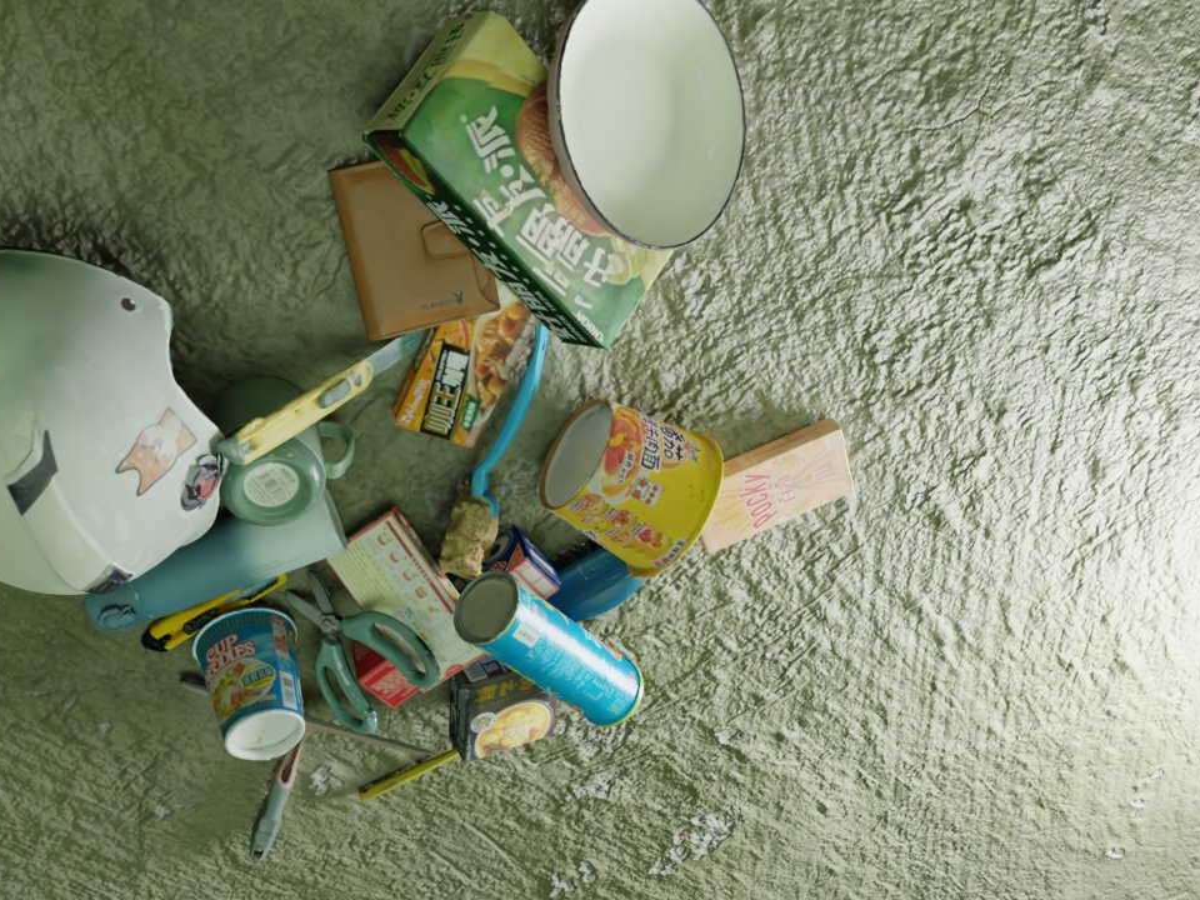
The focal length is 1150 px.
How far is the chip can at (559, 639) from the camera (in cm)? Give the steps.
Opposite edges: (461, 591), (639, 704)
Physical span across the view ≈ 19.2 cm
Span in the image = sqrt((639 - 461)^2 + (704 - 591)^2) = 211 px
Distance from the camera = focal length * physical span / span in the image = 1150 * 19.2 / 211 = 104.6 cm
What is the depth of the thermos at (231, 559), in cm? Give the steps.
Opposite edges: (85, 604), (339, 519)
Physical span across the view ≈ 22.9 cm
Span in the image = sqrt((339 - 85)^2 + (604 - 519)^2) = 268 px
Distance from the camera = focal length * physical span / span in the image = 1150 * 22.9 / 268 = 98.3 cm
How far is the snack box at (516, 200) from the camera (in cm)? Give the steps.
Opposite edges: (416, 61), (646, 291)
Physical span across the view ≈ 23.7 cm
Span in the image = sqrt((646 - 416)^2 + (291 - 61)^2) = 325 px
Distance from the camera = focal length * physical span / span in the image = 1150 * 23.7 / 325 = 83.9 cm
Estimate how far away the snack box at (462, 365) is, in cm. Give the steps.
Opposite edges: (501, 284), (427, 435)
Physical span across the view ≈ 13.9 cm
Span in the image = sqrt((501 - 427)^2 + (435 - 284)^2) = 168 px
Distance from the camera = focal length * physical span / span in the image = 1150 * 13.9 / 168 = 95.1 cm
